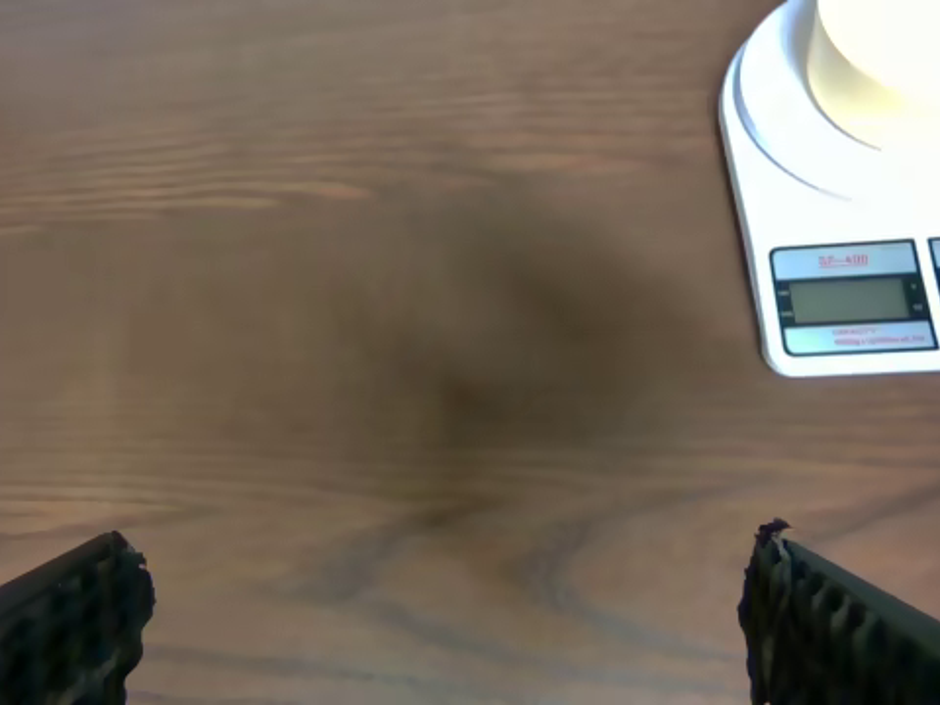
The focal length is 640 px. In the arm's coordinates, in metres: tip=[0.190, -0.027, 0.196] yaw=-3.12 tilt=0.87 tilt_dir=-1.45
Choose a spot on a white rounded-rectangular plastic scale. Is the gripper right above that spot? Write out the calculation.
White rounded-rectangular plastic scale: at (852, 216)
Going straight down, the gripper lands at: (498, 612)
Gap right in the image ≈ 0.179 m
Gap up in the image ≈ 0.180 m
Image right, in the arm's axes = (cos(yaw), sin(yaw)) = (cos(-3.12), sin(-3.12)) = (-1.000, -0.022)
Image up, in the arm's axes = (-sin(yaw), cos(yaw)) = (0.022, -1.000)
Move = gap right × image right + gap up × image up = 0.179 × (-1.000, -0.022) + 0.180 × (0.022, -1.000) = (-0.175, -0.184) m
Target = tip + move = (0.190, -0.027) + (-0.175, -0.184) = (0.015, -0.211) m
Length of the move = √((-0.175)² + (-0.184)²) = 0.254 m
Lined up (within 0.02 m)? 0.254 ≥ 0.02, so no
